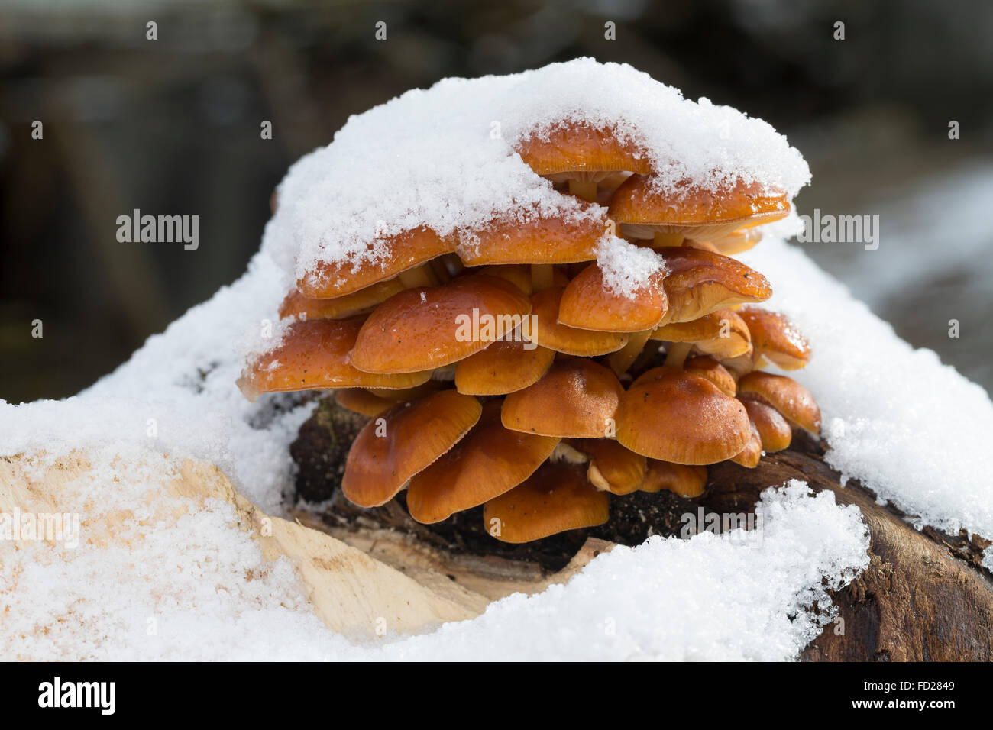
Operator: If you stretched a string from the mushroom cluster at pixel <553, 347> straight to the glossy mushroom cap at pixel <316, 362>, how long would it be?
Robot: Around 5.7 cm.
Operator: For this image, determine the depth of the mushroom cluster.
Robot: Roughly 21.0 cm from the viewpoint.
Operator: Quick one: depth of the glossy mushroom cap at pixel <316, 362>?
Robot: Its depth is about 21.9 cm.
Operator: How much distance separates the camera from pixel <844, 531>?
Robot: Depth: 20.6 cm.
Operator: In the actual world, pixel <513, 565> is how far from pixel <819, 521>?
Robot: I get 8.5 cm.
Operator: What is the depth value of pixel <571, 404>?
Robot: I'd say 21.1 cm.
